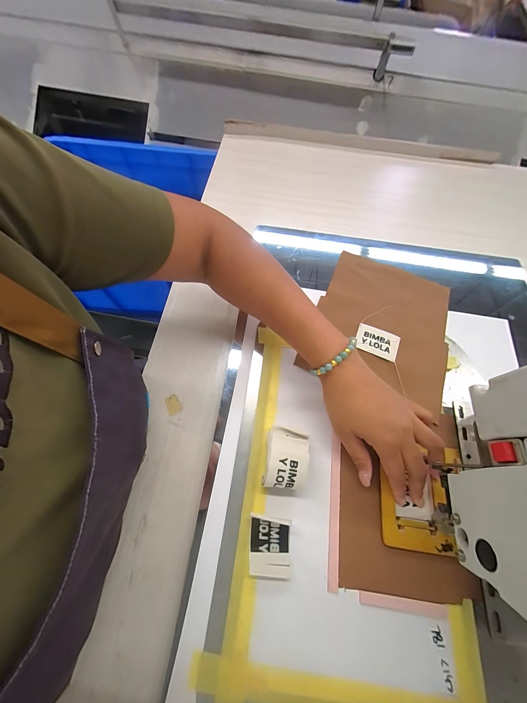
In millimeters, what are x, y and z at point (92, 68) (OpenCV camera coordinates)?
(-554, -918, 825)

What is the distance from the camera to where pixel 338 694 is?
0.723 feet

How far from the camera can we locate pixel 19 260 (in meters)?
0.165

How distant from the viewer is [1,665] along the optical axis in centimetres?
14.0

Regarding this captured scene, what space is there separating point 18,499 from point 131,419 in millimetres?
81

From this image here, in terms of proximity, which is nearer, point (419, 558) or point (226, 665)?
point (226, 665)

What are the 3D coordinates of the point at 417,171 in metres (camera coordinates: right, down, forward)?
(0.336, -0.392, 0.554)

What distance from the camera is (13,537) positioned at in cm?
15.3

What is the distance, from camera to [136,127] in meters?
0.879

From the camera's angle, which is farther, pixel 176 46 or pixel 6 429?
pixel 176 46

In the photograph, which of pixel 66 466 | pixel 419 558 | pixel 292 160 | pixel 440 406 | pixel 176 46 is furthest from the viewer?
pixel 176 46

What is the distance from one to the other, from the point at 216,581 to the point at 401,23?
180.9 centimetres

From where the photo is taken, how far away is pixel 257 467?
0.288 meters

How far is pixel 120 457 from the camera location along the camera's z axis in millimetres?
202

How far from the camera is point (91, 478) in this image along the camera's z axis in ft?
0.549

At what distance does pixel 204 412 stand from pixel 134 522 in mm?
137

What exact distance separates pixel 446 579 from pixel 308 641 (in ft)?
0.487

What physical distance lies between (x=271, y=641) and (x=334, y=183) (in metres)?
0.694

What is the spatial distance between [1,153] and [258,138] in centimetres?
57.1

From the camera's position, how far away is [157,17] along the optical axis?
2.328 ft

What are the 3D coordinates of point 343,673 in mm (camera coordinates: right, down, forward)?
(72, 290, 229)

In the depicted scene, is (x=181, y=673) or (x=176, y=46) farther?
(x=176, y=46)

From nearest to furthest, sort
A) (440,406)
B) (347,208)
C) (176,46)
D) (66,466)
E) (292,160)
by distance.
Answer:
(66,466)
(440,406)
(347,208)
(292,160)
(176,46)
